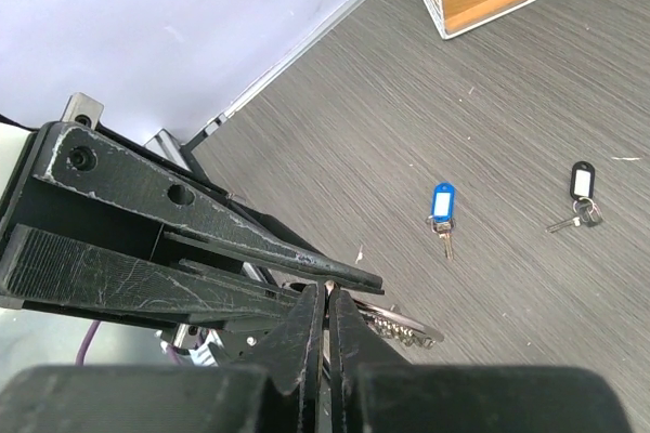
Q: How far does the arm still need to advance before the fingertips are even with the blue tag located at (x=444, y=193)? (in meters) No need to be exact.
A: 0.27
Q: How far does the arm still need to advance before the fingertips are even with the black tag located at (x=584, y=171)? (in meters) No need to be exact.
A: 0.25
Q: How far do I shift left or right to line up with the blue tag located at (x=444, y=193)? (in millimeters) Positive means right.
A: 125
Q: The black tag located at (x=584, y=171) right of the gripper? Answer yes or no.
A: yes
